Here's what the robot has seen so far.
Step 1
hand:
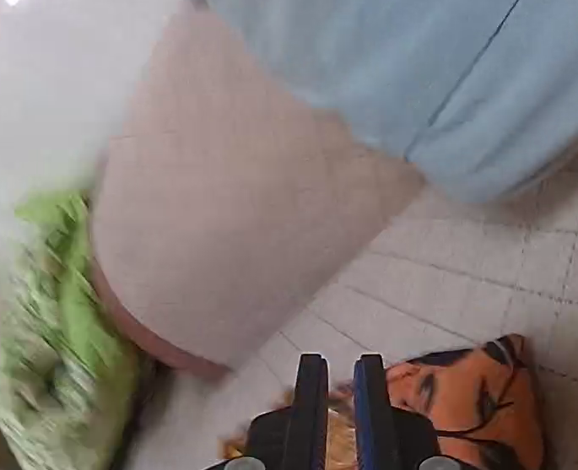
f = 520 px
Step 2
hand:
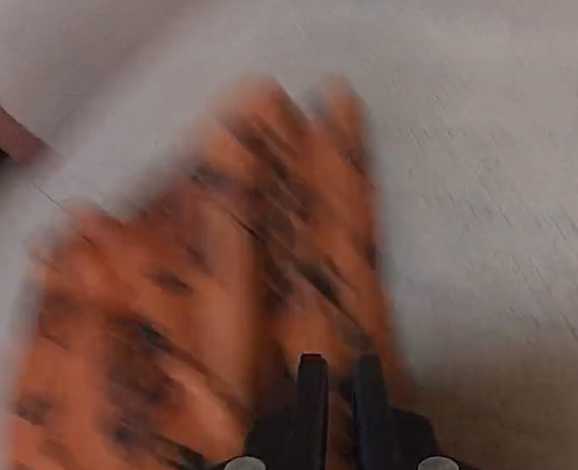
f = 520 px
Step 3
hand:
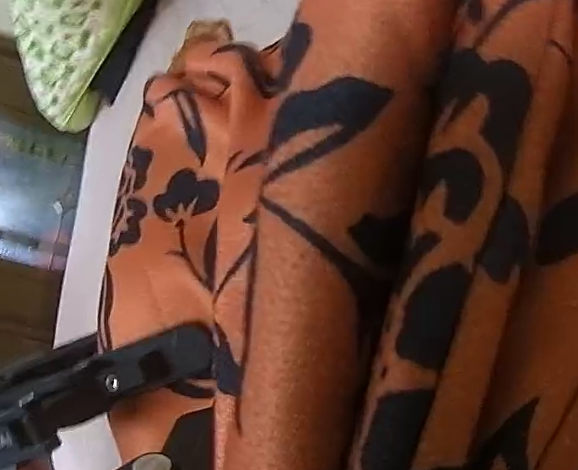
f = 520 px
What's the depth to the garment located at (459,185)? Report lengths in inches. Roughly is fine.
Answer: Its depth is about 2 in.
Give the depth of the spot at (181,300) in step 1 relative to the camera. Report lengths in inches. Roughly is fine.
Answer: Depth: 21 in.
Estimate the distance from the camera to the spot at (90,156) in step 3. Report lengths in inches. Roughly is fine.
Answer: 36 in.
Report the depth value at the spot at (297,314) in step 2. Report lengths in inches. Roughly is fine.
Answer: Close to 7 in.
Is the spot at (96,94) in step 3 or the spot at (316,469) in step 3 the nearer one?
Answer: The spot at (316,469) in step 3 sits closer.
